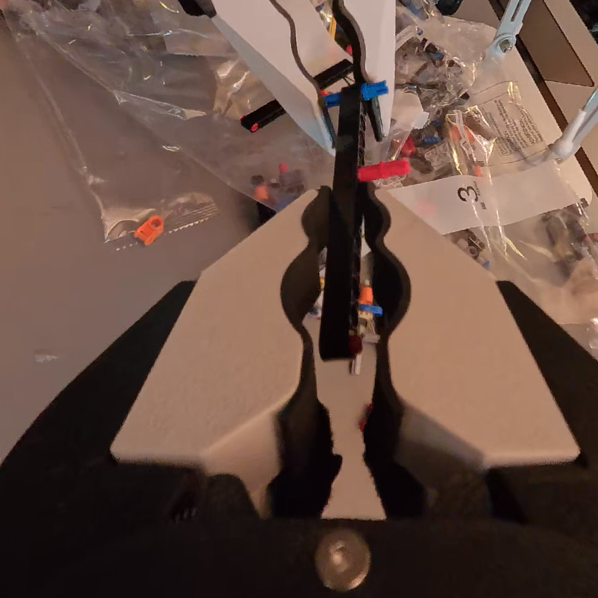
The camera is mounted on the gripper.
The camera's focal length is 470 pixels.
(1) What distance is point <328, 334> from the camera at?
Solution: 11.7 cm
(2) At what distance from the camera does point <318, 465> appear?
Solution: 24.2 cm
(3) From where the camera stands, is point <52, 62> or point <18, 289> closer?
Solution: point <18, 289>
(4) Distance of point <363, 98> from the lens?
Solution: 15.9 cm
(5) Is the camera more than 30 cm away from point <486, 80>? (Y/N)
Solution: Y
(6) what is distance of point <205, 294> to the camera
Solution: 9.4 cm
